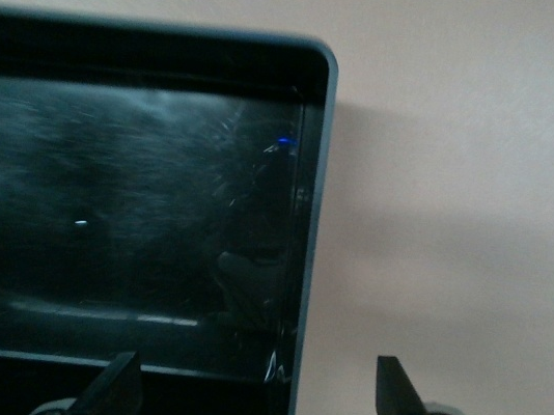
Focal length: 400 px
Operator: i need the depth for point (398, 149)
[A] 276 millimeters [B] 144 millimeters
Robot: [A]
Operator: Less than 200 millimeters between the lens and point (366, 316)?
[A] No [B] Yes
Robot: [A]
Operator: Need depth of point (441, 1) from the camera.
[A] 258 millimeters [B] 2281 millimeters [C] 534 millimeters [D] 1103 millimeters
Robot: [A]
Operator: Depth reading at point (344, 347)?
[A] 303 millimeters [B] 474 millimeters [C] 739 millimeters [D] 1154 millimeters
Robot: [A]
